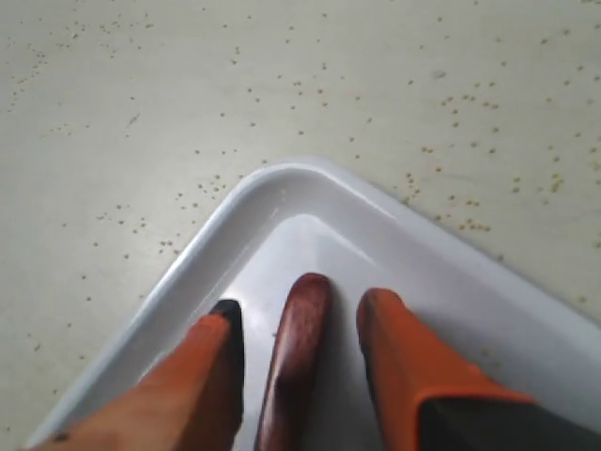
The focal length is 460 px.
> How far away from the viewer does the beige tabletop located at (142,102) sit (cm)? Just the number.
22.8
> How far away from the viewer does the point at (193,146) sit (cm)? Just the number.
20.1
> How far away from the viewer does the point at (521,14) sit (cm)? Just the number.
15.8
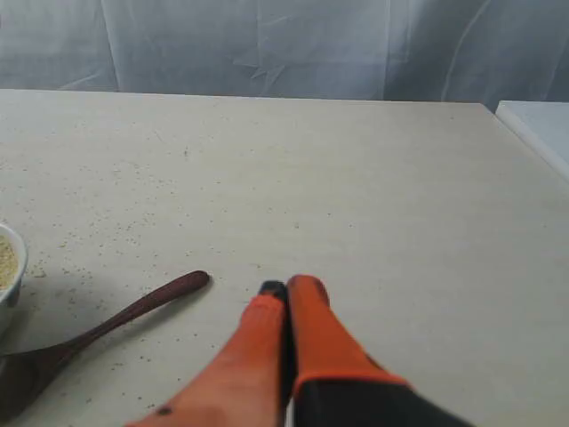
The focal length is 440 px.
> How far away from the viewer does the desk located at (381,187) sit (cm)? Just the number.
48.7
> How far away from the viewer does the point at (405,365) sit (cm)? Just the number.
30.5
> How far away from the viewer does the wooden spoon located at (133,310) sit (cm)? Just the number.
31.7
